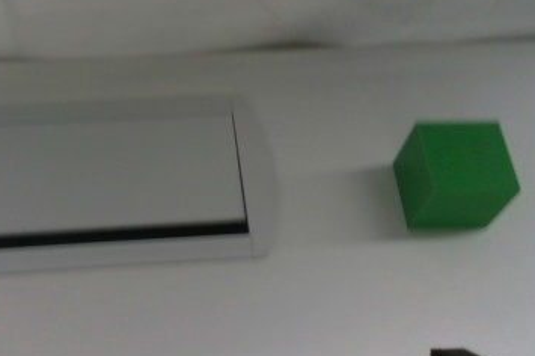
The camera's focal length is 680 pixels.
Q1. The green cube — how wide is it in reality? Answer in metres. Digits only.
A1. 0.071

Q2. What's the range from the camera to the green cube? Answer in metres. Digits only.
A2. 0.396

